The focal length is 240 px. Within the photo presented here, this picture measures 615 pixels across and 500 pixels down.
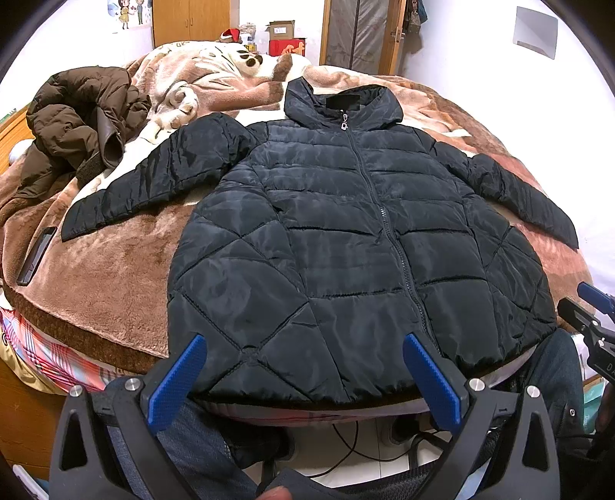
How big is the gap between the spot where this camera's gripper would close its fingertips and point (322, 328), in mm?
77

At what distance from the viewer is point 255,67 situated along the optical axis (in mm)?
634

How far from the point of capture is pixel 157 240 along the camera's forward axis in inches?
10.95

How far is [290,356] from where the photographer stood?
177 mm

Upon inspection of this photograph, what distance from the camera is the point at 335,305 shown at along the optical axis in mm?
220

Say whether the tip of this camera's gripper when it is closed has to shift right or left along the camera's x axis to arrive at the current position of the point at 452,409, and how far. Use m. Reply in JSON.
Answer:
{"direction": "right", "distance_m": 0.051}

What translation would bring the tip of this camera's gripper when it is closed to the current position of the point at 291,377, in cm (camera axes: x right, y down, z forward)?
(-0.9, 5.2, 3.7)

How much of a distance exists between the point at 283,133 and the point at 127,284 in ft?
1.245

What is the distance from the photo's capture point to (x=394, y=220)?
297mm

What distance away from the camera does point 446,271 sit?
0.241m

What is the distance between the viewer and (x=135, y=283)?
0.231 m

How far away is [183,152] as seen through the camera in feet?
1.087

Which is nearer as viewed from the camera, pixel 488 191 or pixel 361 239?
pixel 361 239

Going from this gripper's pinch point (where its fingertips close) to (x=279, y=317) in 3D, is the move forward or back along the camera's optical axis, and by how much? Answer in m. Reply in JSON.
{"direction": "forward", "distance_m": 0.066}

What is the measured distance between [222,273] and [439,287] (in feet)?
0.736

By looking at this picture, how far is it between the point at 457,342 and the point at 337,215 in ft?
0.666

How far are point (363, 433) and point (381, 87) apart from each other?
3.022 feet

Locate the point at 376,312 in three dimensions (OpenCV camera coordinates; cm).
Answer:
(7.0, 4.6, 21.6)

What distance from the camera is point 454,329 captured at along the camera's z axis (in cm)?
19.5

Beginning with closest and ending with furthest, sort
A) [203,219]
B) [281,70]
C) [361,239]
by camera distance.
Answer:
1. [203,219]
2. [361,239]
3. [281,70]

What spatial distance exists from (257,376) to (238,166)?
0.312 metres

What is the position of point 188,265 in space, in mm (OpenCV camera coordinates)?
(-107, 1, 201)

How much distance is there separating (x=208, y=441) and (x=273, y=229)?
0.236 meters

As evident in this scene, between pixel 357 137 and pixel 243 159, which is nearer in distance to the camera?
pixel 243 159

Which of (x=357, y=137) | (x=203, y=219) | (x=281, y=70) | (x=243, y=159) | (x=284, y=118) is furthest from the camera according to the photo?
(x=281, y=70)

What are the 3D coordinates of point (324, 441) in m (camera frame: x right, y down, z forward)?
(0.053, 0.462, 0.490)

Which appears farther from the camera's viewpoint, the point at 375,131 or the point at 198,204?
the point at 375,131
